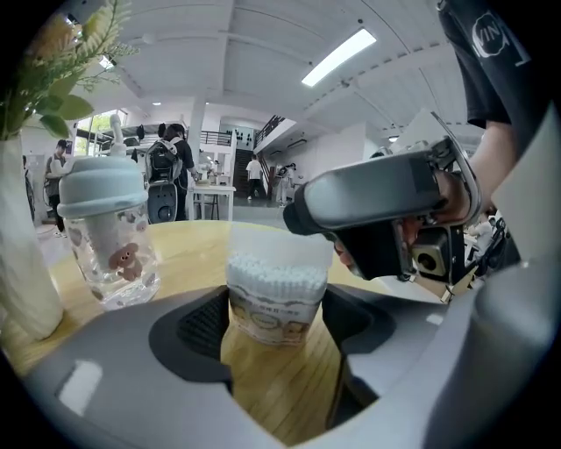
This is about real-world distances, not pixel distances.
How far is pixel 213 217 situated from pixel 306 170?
3.77 metres

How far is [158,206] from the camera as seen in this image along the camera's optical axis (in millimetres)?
1100

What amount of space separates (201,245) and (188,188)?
1483 mm

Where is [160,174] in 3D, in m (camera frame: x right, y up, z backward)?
(-1.170, 0.485, -1.028)

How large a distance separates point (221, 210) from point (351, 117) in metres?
4.04

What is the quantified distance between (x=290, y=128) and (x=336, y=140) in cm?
144.8

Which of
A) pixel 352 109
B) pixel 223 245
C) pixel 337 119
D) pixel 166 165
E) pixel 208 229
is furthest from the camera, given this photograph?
pixel 337 119

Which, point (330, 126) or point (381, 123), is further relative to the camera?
point (330, 126)

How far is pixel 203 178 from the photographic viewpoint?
1.81 m

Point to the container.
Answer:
(110,231)

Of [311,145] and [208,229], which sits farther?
[311,145]

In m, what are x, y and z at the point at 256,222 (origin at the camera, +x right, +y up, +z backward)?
(-0.506, 0.000, -3.153)

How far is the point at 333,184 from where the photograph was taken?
0.06 meters

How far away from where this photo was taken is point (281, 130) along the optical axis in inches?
152.16

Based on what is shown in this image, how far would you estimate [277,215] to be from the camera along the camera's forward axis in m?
3.57

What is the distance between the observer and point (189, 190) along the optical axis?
1.39 meters

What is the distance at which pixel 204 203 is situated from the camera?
215.5 centimetres

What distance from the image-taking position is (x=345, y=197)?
0.06m
